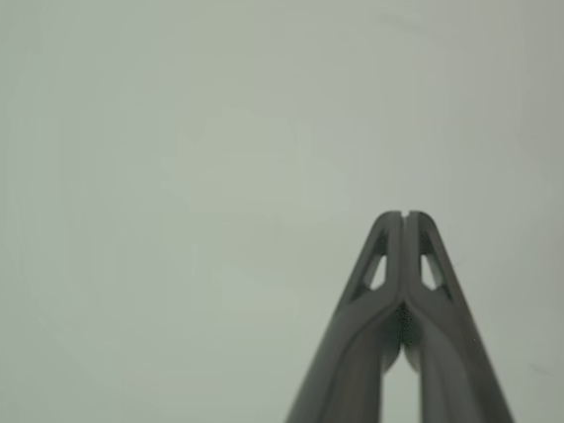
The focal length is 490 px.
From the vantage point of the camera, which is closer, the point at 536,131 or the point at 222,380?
the point at 536,131

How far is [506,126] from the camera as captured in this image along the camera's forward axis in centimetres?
53.0

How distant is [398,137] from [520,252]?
244 mm

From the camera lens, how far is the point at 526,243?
605 millimetres

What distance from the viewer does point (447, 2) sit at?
1.562 feet

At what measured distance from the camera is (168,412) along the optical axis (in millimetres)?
887

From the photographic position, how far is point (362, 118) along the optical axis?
55.9 centimetres

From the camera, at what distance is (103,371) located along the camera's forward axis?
85.0cm

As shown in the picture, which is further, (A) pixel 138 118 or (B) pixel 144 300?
(B) pixel 144 300

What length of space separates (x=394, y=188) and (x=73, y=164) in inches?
15.44

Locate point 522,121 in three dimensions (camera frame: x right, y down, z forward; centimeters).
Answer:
(27.9, -10.8, 52.3)

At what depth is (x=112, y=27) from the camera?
56.1 cm

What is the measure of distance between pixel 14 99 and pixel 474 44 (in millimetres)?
525

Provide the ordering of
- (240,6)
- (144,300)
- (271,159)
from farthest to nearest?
1. (144,300)
2. (271,159)
3. (240,6)

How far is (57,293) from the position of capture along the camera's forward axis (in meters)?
0.78

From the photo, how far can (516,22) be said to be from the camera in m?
0.47

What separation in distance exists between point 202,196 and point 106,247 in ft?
0.53

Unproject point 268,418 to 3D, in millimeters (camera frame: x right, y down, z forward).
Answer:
(-24, 352, 853)

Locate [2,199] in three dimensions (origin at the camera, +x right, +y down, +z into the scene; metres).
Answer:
(-0.347, -0.017, 0.701)

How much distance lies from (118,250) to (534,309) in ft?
1.96

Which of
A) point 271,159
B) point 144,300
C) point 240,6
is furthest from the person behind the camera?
point 144,300

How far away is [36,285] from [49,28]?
0.37 m

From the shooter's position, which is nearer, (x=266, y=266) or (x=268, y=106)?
(x=268, y=106)
